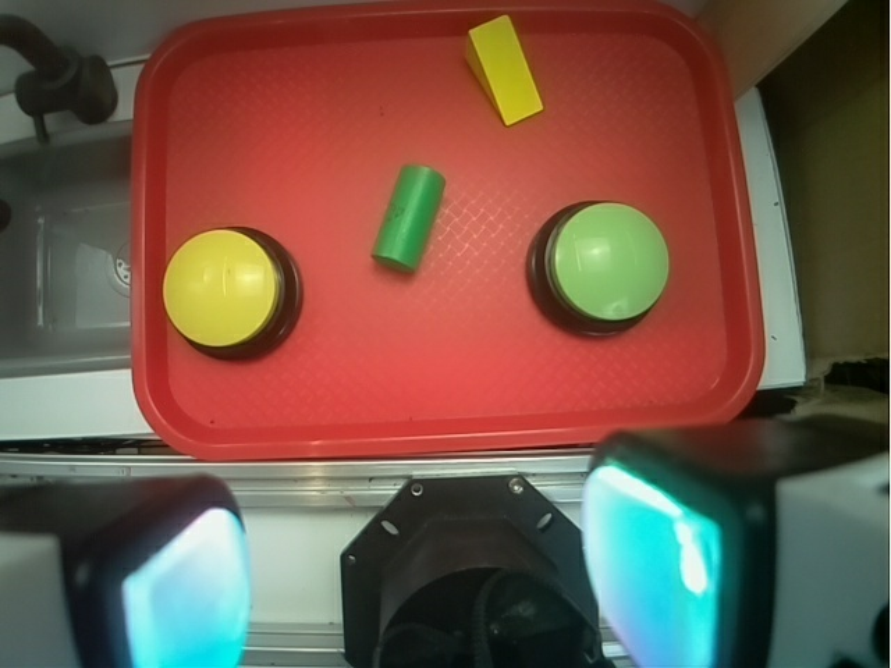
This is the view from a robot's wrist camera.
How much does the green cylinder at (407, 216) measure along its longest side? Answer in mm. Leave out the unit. 64
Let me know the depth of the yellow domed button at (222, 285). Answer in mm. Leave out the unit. 264
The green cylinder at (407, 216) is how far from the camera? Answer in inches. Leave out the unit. 10.9
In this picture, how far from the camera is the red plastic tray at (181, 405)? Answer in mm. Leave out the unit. 291
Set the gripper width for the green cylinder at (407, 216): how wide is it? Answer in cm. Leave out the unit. 2.9
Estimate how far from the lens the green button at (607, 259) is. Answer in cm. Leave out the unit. 26.7
